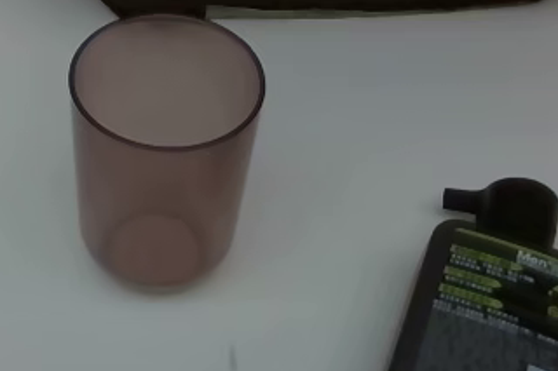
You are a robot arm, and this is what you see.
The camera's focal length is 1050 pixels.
Operator: Check whether the width of the cup at (166, 150) is under 10 centimeters. True or false?
Robot: true
Operator: What's the distance to the cup at (166, 150) from the camera position?
Robot: The cup at (166, 150) sits about 35.2 centimeters away.
Operator: how long is the thing, the cup at (166, 150)
Robot: It measures roughly 10.9 centimeters.
